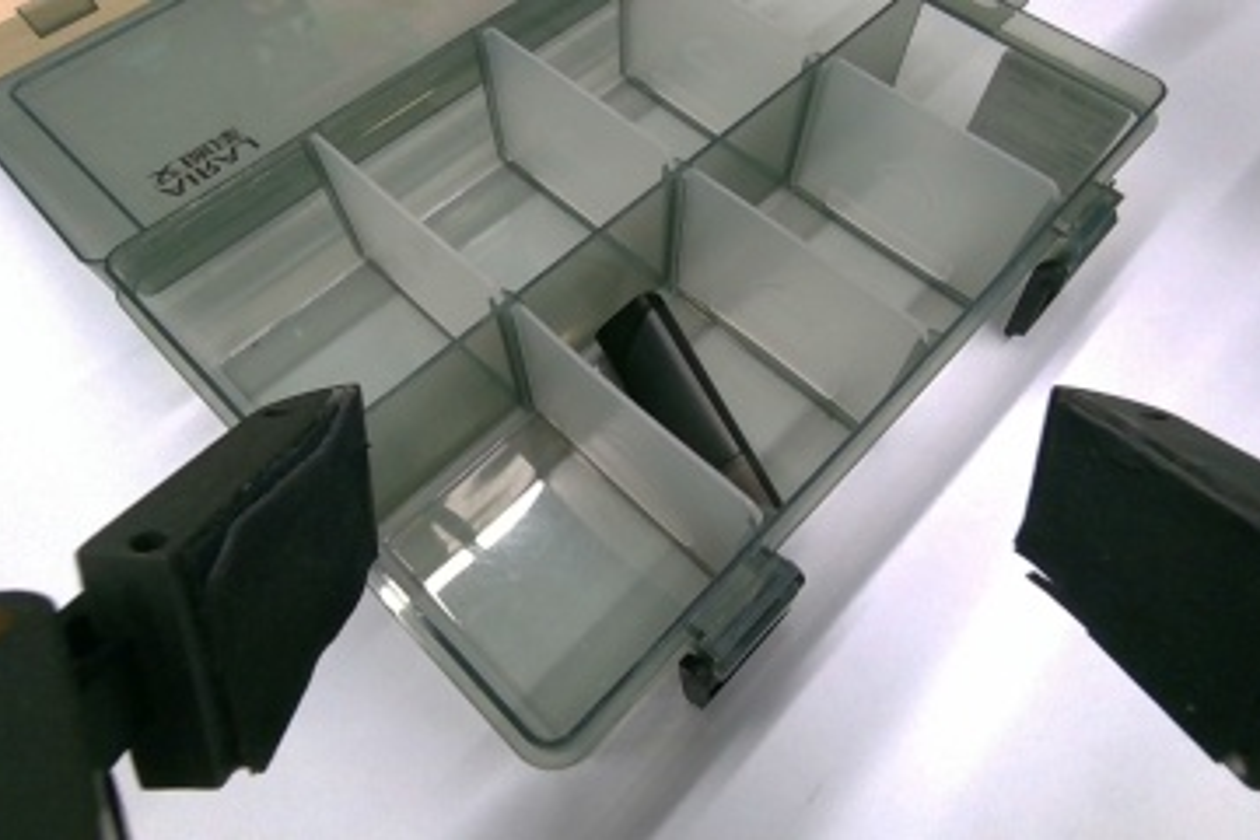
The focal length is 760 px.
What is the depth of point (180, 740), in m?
0.06
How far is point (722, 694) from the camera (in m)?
0.15
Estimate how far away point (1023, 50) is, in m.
0.19
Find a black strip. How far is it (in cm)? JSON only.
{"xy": [670, 383], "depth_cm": 16.8}
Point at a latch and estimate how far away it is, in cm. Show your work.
Position in the image: (743, 617)
Edge pixels: (684, 677), (785, 560)
Size in pixels = sqrt((785 - 684)**2 + (677 - 560)**2) = 155 px
Actual size ~ 2.6 cm
Depth = focal length * actual size / size in pixels = 760 * 2.6 / 155 = 12.7 cm
